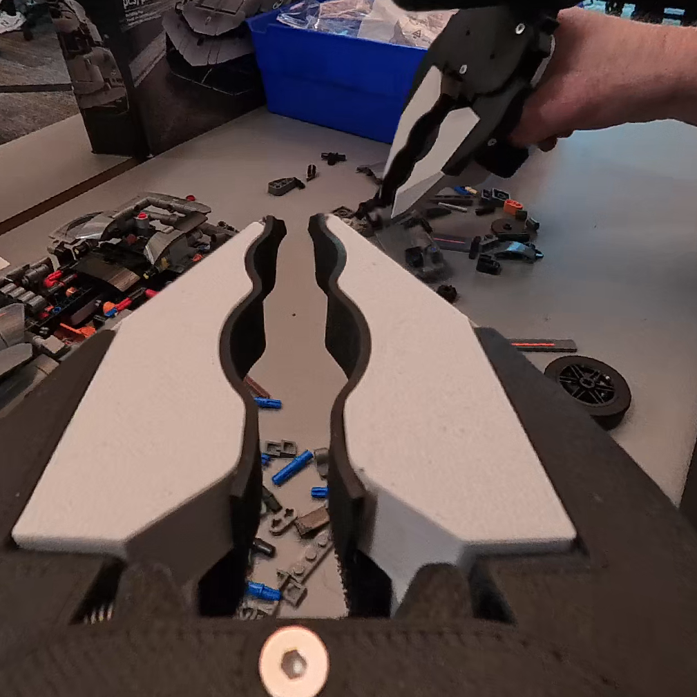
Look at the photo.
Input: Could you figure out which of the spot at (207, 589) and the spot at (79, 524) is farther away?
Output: spot at (207, 589)
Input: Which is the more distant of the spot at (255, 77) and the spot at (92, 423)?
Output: spot at (255, 77)
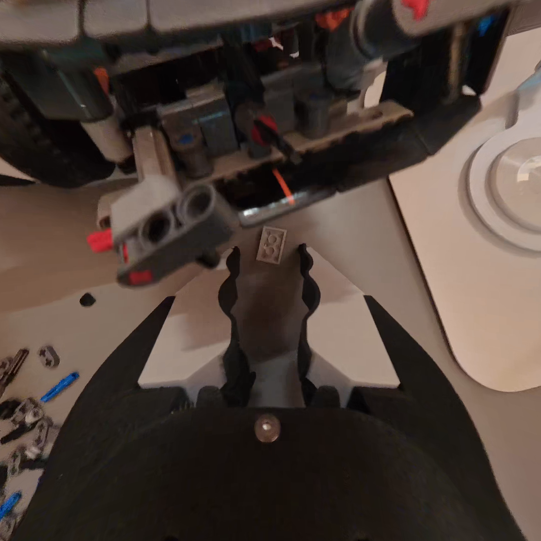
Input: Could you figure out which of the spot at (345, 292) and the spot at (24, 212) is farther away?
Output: spot at (24, 212)
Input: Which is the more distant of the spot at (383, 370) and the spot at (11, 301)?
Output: spot at (11, 301)
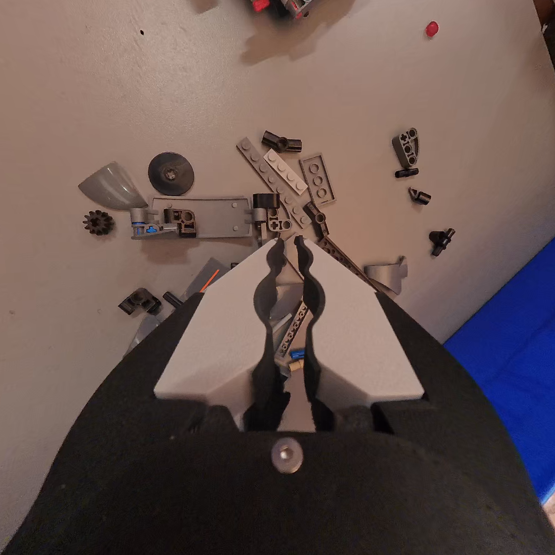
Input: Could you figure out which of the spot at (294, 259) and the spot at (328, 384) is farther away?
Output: spot at (294, 259)
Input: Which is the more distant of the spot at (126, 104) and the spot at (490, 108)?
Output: spot at (490, 108)
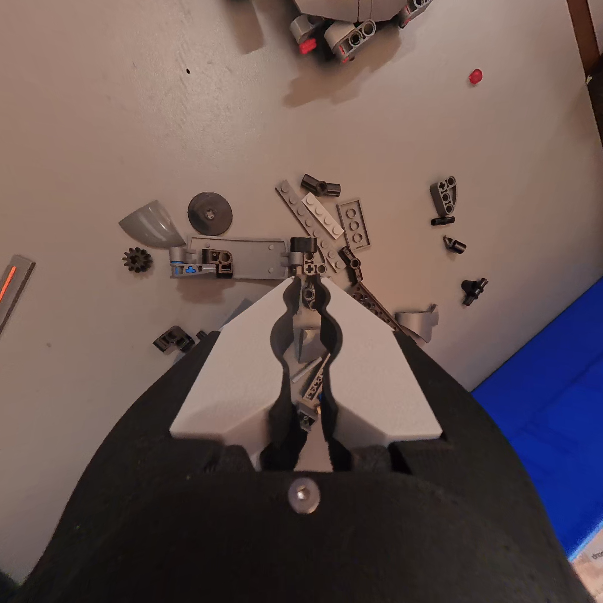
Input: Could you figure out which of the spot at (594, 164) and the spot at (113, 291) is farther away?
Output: spot at (594, 164)
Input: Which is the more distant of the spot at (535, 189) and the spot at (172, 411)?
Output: spot at (535, 189)
